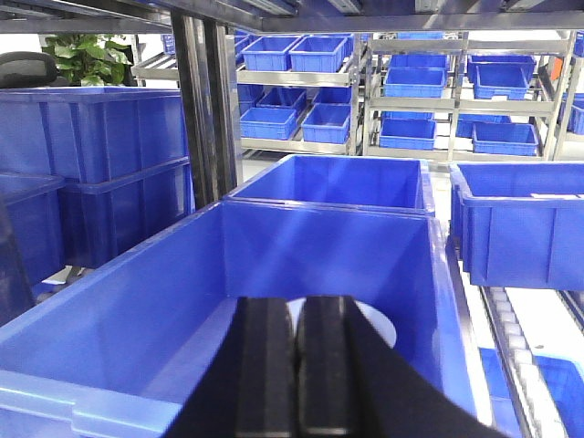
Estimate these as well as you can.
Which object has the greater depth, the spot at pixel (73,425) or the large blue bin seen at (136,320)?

large blue bin seen at (136,320)

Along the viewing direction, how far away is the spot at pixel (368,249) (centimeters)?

67.6

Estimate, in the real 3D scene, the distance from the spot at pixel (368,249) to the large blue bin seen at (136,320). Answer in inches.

13.4

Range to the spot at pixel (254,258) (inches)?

28.6

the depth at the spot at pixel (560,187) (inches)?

40.2

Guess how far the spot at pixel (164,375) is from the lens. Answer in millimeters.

549

